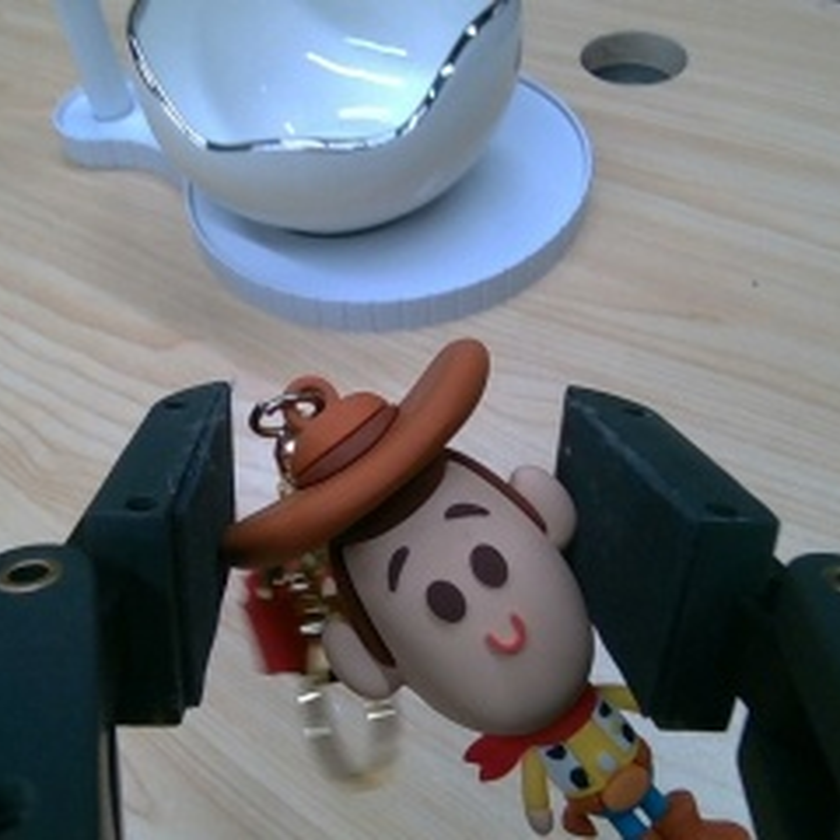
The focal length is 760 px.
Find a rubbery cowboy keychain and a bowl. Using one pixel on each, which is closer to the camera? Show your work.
Rubbery cowboy keychain: at (393, 526), depth ≈ 8.0 cm
Bowl: at (323, 103), depth ≈ 30.9 cm
Depths: 8.0 < 30.9
Closer: rubbery cowboy keychain
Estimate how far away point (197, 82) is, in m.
0.296
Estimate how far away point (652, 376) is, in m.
0.255
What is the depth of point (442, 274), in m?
0.275
